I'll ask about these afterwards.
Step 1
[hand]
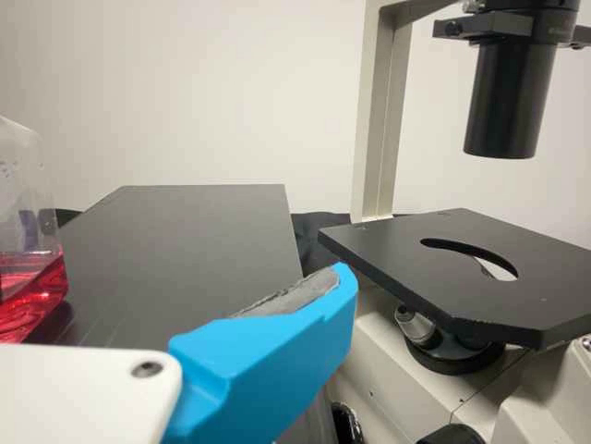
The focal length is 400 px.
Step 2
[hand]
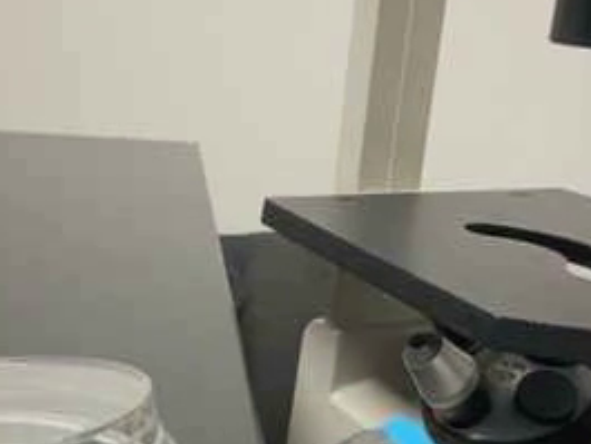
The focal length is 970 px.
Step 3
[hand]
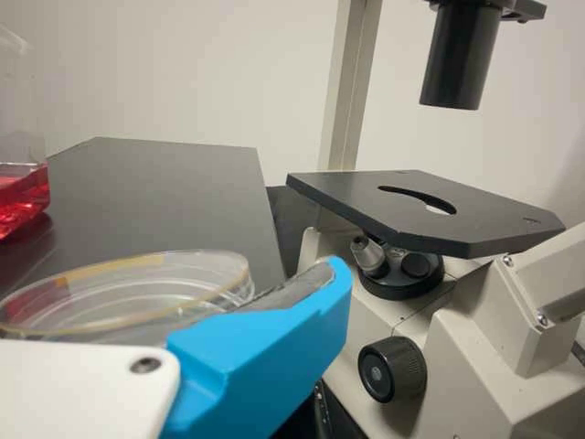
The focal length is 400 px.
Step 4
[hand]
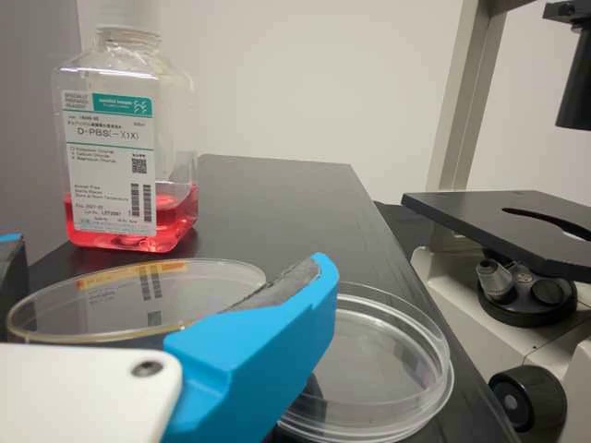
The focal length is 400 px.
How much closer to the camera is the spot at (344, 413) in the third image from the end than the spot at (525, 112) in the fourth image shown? 61.8 cm
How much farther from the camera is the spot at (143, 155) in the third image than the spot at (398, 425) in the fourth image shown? 38.3 cm
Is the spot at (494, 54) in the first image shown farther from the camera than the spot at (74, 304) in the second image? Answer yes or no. no
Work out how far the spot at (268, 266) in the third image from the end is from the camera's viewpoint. approximately 97.4 cm
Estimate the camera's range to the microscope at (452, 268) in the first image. approximately 28.6 cm
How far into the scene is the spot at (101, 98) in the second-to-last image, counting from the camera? approximately 100.4 cm
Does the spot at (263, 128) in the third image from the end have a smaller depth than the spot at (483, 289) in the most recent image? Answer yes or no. no
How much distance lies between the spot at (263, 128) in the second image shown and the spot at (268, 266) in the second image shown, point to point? approximately 21.9 cm
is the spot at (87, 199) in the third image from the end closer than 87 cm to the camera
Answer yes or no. yes
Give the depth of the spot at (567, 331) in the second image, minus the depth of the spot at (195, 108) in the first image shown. -70.2 cm
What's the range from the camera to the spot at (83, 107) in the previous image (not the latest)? approximately 100.8 cm
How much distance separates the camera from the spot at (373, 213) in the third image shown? approximately 29.2 cm
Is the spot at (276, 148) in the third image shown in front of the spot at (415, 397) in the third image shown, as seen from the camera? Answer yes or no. no
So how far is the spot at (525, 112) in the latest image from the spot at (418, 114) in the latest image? approximately 26.8 cm
